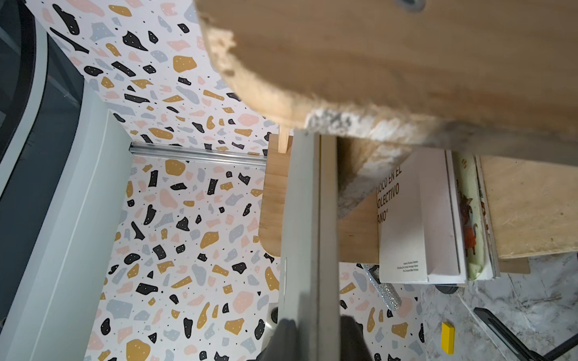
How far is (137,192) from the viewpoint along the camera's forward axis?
917mm

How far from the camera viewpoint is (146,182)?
3.034 ft

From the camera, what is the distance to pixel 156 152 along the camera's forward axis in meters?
0.932

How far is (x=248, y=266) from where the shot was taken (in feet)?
2.834

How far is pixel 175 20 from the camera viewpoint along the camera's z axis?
0.518 metres

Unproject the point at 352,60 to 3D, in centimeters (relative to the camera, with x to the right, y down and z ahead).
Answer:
(1.5, -2.6, 6.2)

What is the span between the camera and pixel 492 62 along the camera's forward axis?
0.063 metres

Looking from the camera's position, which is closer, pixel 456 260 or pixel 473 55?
pixel 473 55

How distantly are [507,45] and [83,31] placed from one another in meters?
0.714

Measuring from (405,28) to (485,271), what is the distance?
30.3cm

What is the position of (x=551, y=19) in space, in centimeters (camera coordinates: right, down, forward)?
(7.4, -4.2, 6.7)

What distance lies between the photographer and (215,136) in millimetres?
854

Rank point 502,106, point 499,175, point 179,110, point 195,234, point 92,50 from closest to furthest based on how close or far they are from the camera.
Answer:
point 502,106, point 499,175, point 92,50, point 179,110, point 195,234

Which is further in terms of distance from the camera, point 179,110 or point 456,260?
point 179,110

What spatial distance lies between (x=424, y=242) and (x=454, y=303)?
48.5cm

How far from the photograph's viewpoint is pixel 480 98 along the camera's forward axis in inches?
2.36

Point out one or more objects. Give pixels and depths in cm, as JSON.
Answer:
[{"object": "rounded wooden side wall", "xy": [438, 44], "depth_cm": 6.3}]

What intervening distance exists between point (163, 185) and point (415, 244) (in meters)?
0.832
